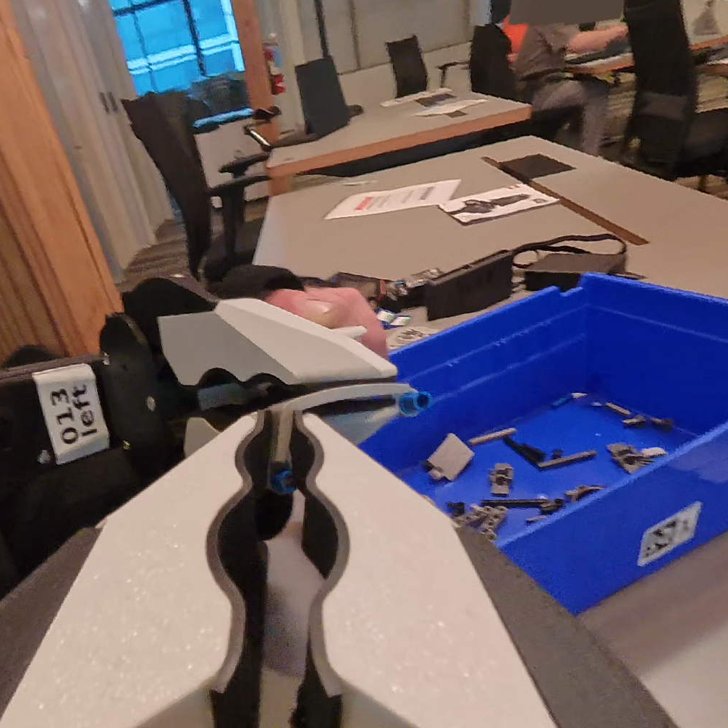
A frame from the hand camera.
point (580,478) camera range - 449 millimetres
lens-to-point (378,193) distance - 1592 millimetres
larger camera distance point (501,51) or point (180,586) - Point (501,51)
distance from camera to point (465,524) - 412 millimetres
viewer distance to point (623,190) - 1176 millimetres
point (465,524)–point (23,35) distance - 4499 millimetres
